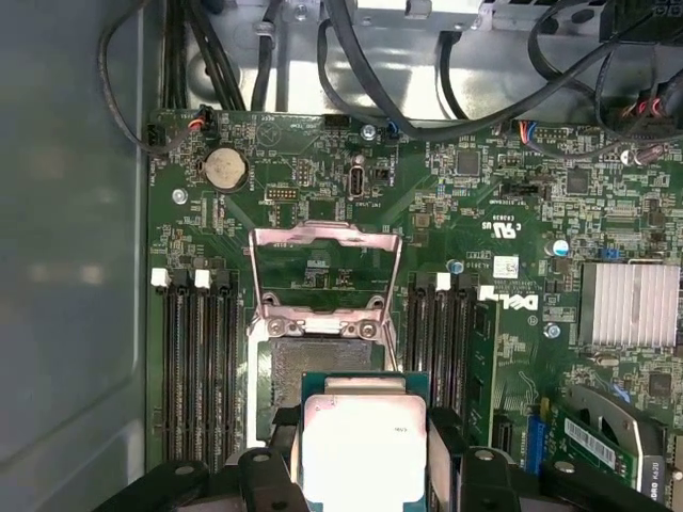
Operator: Is the motherboard at pixel (479, 191) more than 30 centimeters from where the picture was taken? Yes or no?
Robot: no
Operator: how far past pixel (292, 484) is pixel (318, 283), depth-wise
In cm, please. Roughly is fine.
Robot: Just about 13 centimeters.
Operator: Check which of pixel (302, 420) and pixel (506, 216) is farther from the camera.
Robot: Pixel (506, 216) is farther.
Operator: Which is closer to where the photo was taken from, pixel (65, 341) or pixel (617, 112)?
Robot: The closer one is pixel (65, 341).
Operator: Give me the depth of pixel (330, 441). In cm, please. Roughly is fine.
Robot: 14 centimeters or so.
